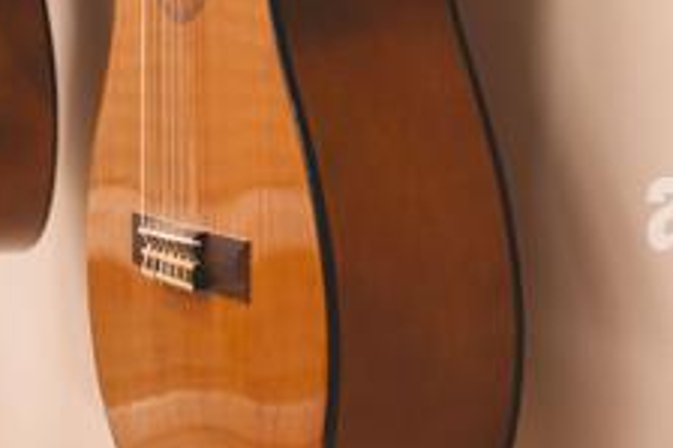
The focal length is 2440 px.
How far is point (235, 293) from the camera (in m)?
1.619
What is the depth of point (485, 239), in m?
1.593
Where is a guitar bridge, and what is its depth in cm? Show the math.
Pixel: (190, 260)
Endpoints: (133, 239), (247, 278)
Size in the image = sqrt((247 - 133)^2 + (278 - 239)^2) = 120 px
Physical size: about 8.2 cm
Depth = focal length * physical size / size in the image = 2440 * 8.2 / 120 = 166.7 cm
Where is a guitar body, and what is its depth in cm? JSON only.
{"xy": [307, 127], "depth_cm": 156.5}
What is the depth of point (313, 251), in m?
1.539
